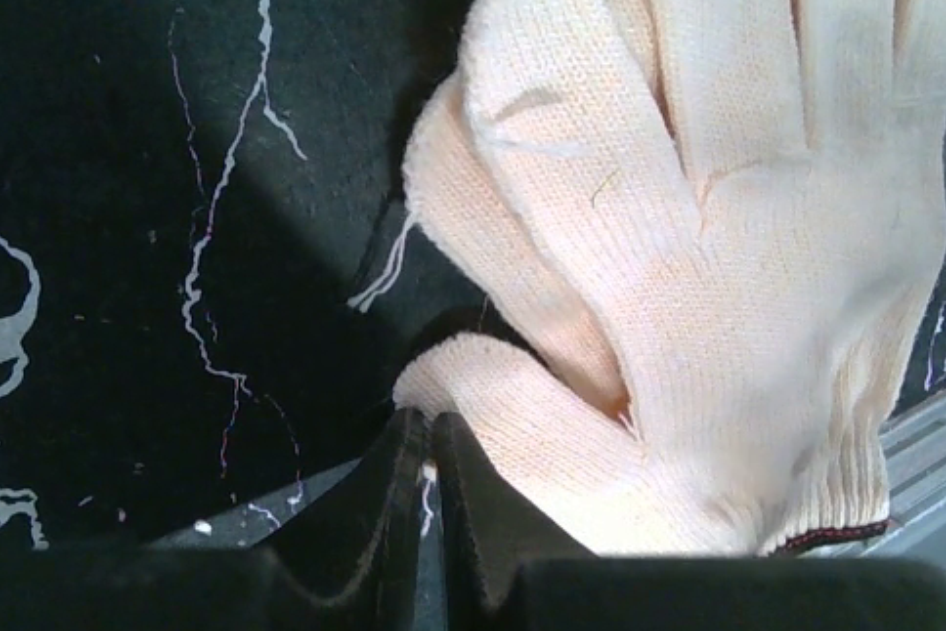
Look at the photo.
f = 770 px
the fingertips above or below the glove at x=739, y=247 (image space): below
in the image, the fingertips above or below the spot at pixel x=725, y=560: above
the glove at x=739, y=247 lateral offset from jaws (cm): right by 6.1
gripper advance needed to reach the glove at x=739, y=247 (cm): 2.8
